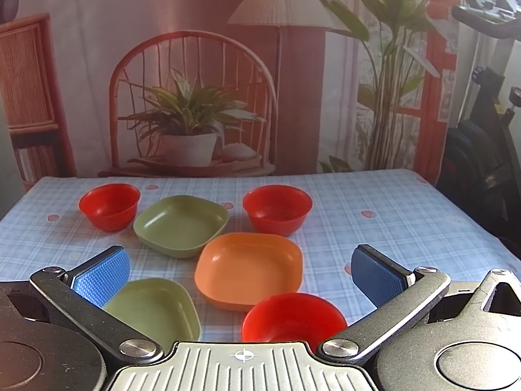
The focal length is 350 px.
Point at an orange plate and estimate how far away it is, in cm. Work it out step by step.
Pixel: (241, 270)
Edge pixels: (195, 272), (302, 272)
Size in pixels = 302 - 195 = 107 px
Physical size ≈ 14.7 cm
Distance = focal length · physical size / size in pixels = 350 · 14.7 / 107 = 48.1 cm
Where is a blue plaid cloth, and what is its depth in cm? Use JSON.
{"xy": [394, 212], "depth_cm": 60.7}
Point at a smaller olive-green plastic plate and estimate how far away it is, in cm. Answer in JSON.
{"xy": [178, 224], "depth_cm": 59.5}
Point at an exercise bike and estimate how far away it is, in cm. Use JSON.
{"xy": [481, 178], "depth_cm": 79.7}
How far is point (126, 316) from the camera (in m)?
0.40
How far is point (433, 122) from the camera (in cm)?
82.7
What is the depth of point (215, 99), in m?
0.80
